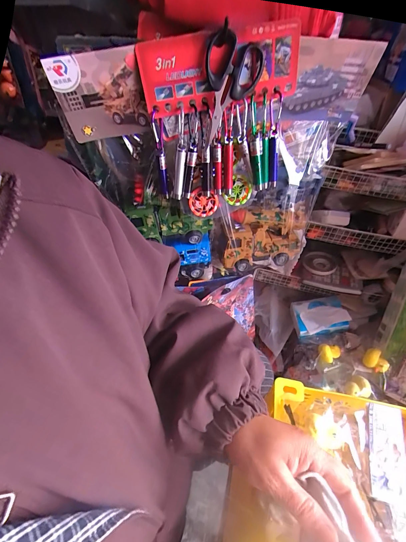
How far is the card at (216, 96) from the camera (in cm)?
32.5
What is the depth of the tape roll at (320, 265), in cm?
67.5
